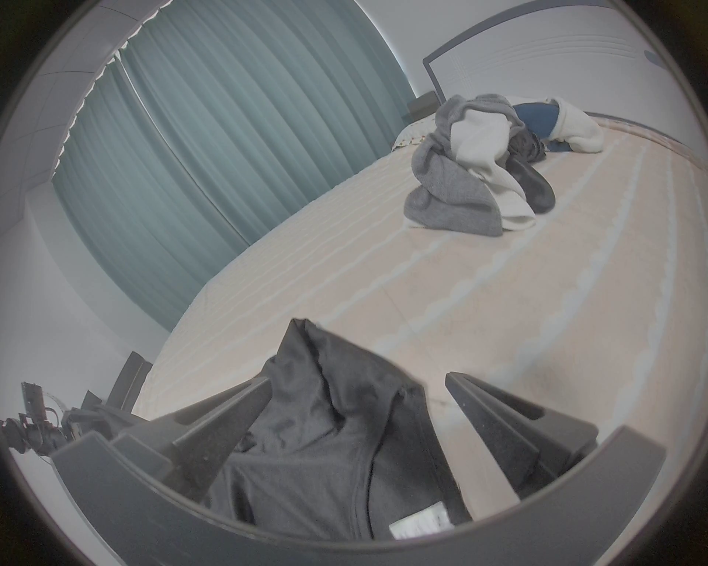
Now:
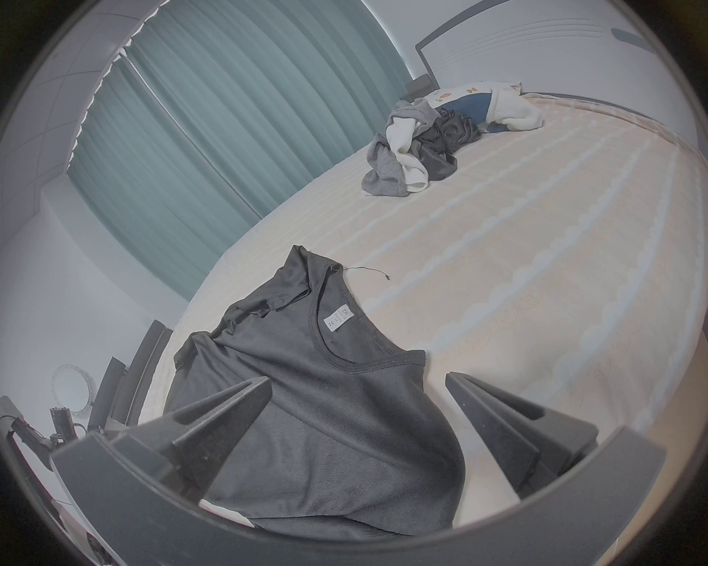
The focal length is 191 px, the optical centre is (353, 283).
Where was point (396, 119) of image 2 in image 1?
[473, 113]
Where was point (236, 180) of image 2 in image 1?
[223, 201]
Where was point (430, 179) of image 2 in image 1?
[533, 211]
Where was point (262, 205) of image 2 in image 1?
[251, 231]
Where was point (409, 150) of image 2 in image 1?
[498, 162]
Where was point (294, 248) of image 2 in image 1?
[303, 326]
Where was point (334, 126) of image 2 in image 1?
[332, 145]
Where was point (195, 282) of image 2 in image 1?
[177, 312]
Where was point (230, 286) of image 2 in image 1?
[203, 346]
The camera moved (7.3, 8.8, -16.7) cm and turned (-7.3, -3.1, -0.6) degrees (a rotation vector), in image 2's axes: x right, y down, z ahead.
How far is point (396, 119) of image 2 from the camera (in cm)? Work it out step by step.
Match in image 1: (473, 113)
Lens distortion: too large to triangulate
Depth ≈ 29.2 cm
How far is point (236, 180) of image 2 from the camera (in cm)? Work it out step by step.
Match in image 1: (223, 201)
Lens distortion: too large to triangulate
Depth ≈ 133.1 cm
